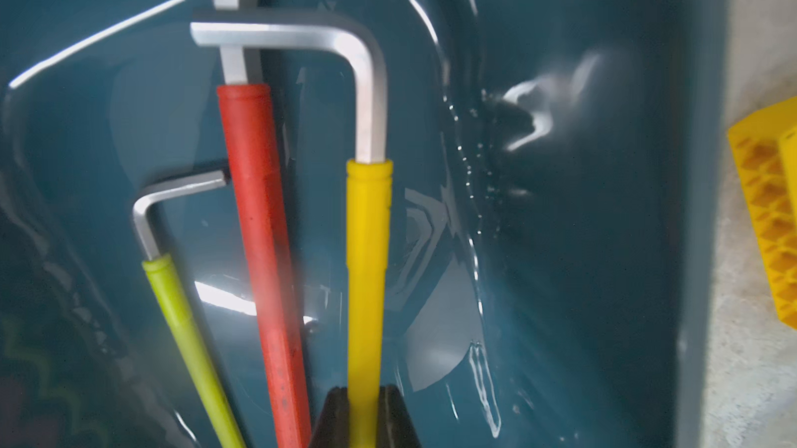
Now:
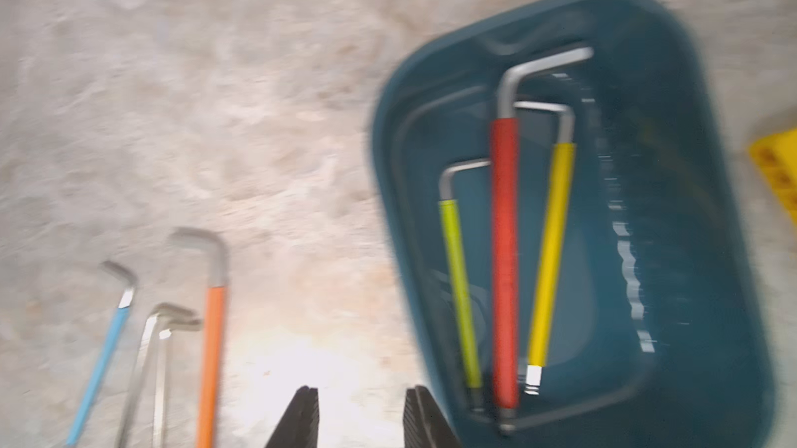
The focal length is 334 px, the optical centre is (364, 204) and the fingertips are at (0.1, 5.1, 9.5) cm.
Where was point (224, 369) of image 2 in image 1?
out of view
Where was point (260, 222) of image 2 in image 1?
out of view
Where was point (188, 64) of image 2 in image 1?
out of view
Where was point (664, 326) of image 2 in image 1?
[534, 414]
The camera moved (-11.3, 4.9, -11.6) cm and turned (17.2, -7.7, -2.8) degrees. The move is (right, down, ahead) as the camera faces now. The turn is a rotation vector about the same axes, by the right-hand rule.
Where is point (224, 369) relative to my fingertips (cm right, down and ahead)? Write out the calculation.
Same point in image 1: out of view, so can't triangulate
Estimated depth ~ 24.5 cm
Right of the camera ~ -10.2 cm
Down from the camera ~ 11.3 cm
From the fingertips = (right, down, depth) - fingertips = (-10.2, 11.3, 24.5) - (0.1, 5.1, 9.5) = (-10.3, 6.2, 15.0) cm
Would the fingertips close on that exact spot? no
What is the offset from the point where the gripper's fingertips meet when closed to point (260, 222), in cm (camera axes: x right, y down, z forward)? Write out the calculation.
Same point in image 1: out of view, so can't triangulate
Estimated depth ~ 23.9 cm
Right of the camera = (x - centre x) * depth / focal length = (260 - 364) * 23.9 / 334 = -7.4 cm
Down from the camera = (y - centre y) * depth / focal length = (222 - 204) * 23.9 / 334 = 1.3 cm
From the fingertips = (right, down, depth) - fingertips = (-7.4, 1.3, 23.9) - (0.1, 5.1, 9.5) = (-7.5, -3.8, 14.4) cm
Would the fingertips close on that exact spot? no
